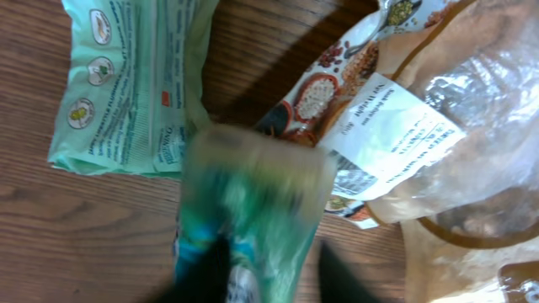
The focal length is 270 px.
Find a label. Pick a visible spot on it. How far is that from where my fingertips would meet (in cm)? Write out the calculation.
Where the fingertips would meet: at (267, 249), depth ≈ 9.5 cm
Label: at (390, 135), depth ≈ 9.6 cm
Forward = object depth − fingertip depth = 9.6 − 9.5 = 0.1 cm
Right of the fingertips ≈ 4.3 cm
Down from the fingertips ≈ -4.0 cm
Straight-line distance = √(forward² + right² + down²) = √(0.1² + 4.3² + (-4.0)²) = 5.9 cm
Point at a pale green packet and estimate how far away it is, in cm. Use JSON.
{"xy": [131, 112], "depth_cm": 10.5}
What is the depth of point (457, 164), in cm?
10.6
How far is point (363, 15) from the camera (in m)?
0.123
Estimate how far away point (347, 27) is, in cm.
12.5
